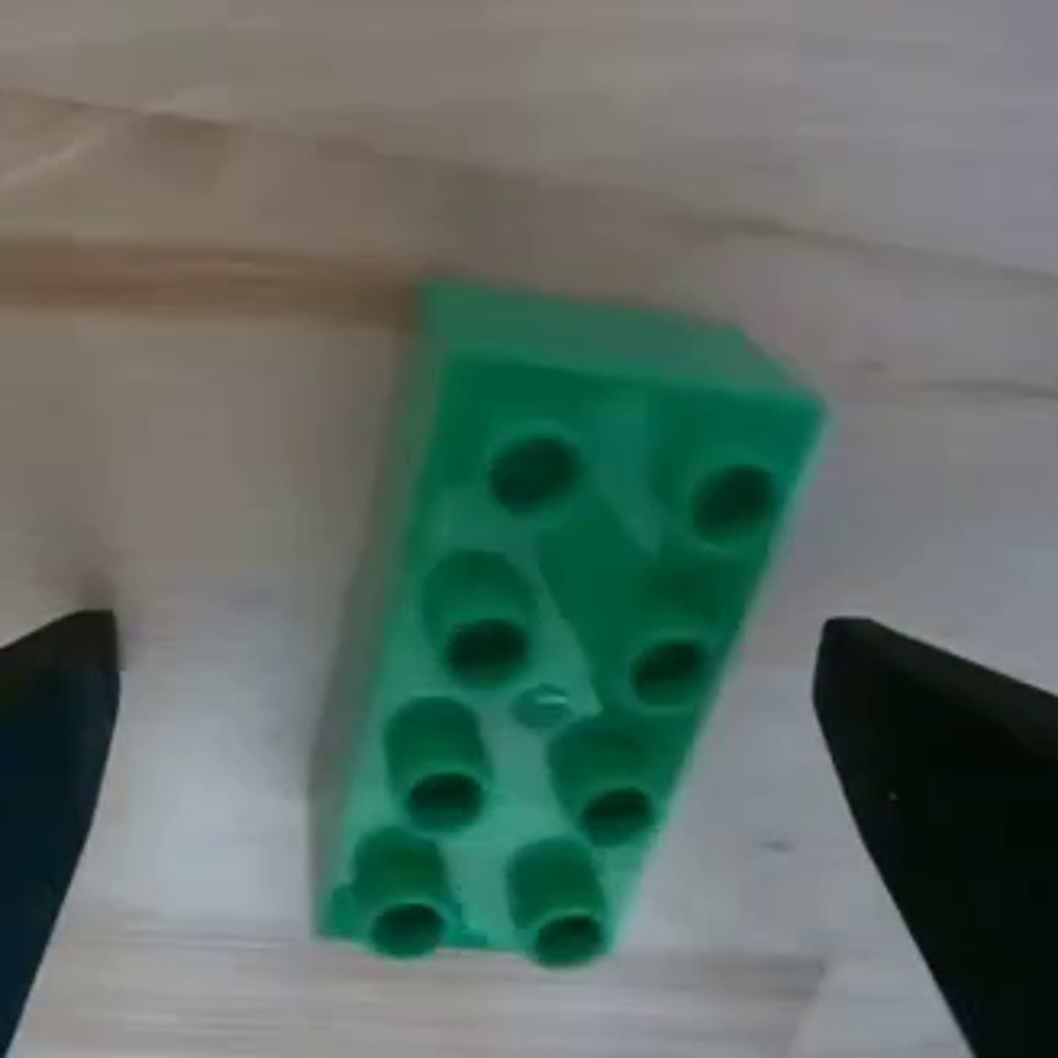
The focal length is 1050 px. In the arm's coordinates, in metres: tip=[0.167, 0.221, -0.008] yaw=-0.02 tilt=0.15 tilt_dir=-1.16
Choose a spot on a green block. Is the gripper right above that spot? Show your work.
Green block: pixel (572, 666)
Where the gripper would land: (476, 647)
Error right in the picture ≈ 0.005 m
Error up in the picture ≈ 0.011 m
Picture right, in the arm's axes = (cos(yaw), sin(yaw)) = (cos(-0.02), sin(-0.02)) = (1.000, -0.020)
Picture up, in the arm's axes = (-sin(yaw), cos(yaw)) = (0.020, 1.000)
Move = error right * picture right + error up * picture up = 0.005 * (1.000, -0.020) + 0.011 * (0.020, 1.000) = (0.005, 0.011) m
Goal = tip + move = (0.167, 0.221) + (0.005, 0.011) = (0.172, 0.232) m
Distance to move = sqrt(0.005^2 + 0.011^2) = 0.012 m
Lined up (within 0.02 m)? 0.012 < 0.02, so yes
